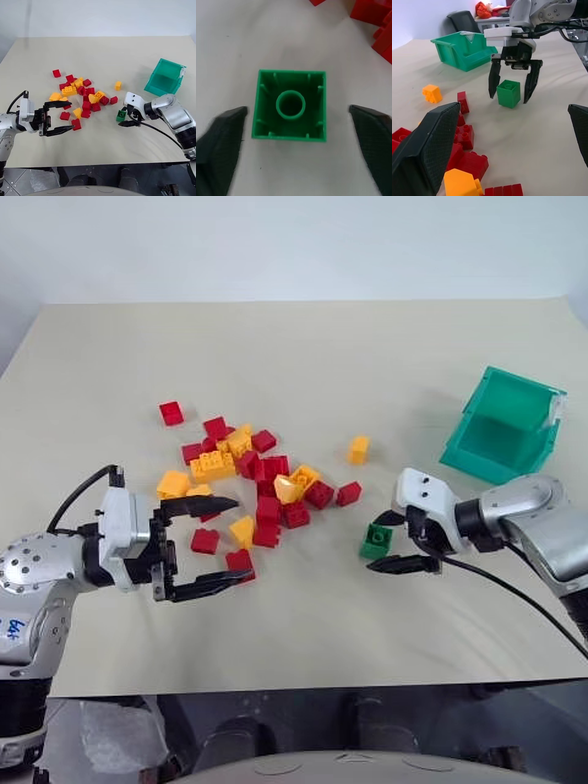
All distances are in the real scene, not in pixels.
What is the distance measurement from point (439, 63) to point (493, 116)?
36.6 centimetres

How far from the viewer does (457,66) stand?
0.492 meters

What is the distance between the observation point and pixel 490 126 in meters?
0.263

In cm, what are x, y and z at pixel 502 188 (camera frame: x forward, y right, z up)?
(16.0, 1.3, -9.1)

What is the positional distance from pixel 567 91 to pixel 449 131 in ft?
0.967

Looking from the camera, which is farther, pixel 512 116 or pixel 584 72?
pixel 584 72

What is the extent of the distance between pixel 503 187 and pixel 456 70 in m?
0.393

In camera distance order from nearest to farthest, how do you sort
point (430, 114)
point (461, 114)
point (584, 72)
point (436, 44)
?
point (430, 114), point (461, 114), point (584, 72), point (436, 44)

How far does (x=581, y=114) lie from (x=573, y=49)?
1.704 feet

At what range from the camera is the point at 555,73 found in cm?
38.9

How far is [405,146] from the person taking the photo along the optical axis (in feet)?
0.200

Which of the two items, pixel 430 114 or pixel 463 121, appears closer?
pixel 430 114

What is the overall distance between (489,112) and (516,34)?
140mm

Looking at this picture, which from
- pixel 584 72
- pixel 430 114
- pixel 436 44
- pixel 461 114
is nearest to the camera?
pixel 430 114

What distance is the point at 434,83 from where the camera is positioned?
17.22 inches

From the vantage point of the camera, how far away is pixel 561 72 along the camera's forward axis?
1.278ft

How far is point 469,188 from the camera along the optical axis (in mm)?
151

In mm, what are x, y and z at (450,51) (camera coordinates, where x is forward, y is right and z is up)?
(476, -114, 134)

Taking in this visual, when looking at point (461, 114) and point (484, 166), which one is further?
point (461, 114)

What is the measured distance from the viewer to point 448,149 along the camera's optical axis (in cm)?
8.3

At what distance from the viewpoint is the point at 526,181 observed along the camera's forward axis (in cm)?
17.6

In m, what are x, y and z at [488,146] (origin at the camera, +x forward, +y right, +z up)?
(0.228, -0.002, -0.068)

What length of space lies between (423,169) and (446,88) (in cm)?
35.4
